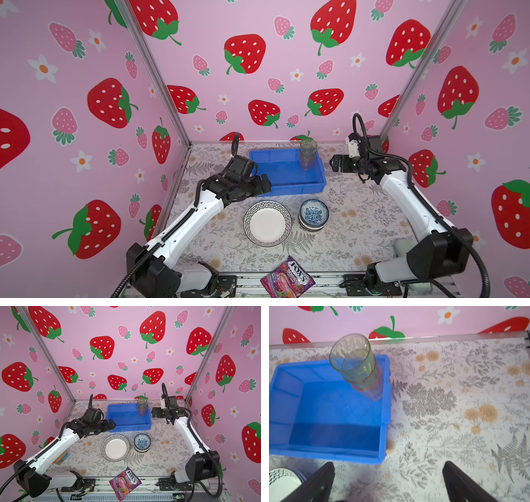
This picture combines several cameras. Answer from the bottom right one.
In the direction the gripper is pointing, how far off is the bin near x=316, y=454 in centimetres? Leave out the unit. 11.6
Horizontal alignment with the bin near x=316, y=454 requires moving which way, left or right? left
